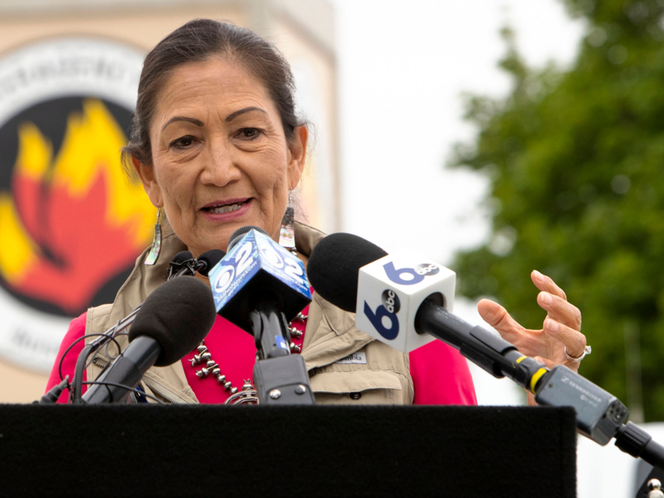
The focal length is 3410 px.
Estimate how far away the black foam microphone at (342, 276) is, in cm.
293.9
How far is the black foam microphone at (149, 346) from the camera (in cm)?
288.0
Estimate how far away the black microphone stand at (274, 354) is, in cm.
282.5
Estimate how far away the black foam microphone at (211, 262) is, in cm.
305.9
